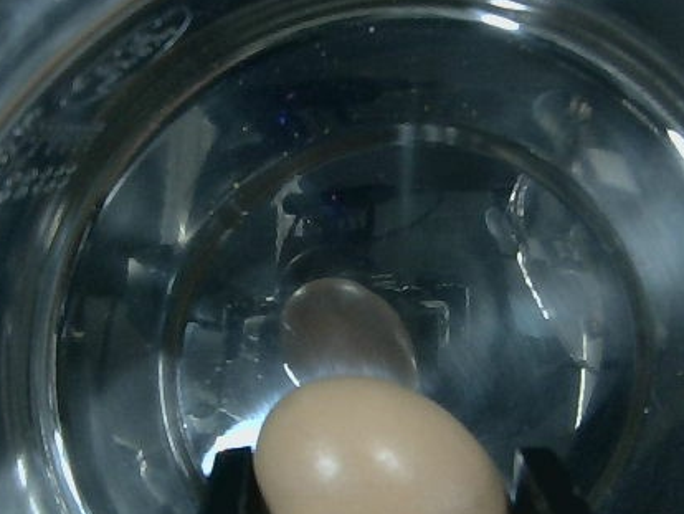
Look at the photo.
Point (572, 265) or point (116, 164), which one's closer? Answer: point (116, 164)
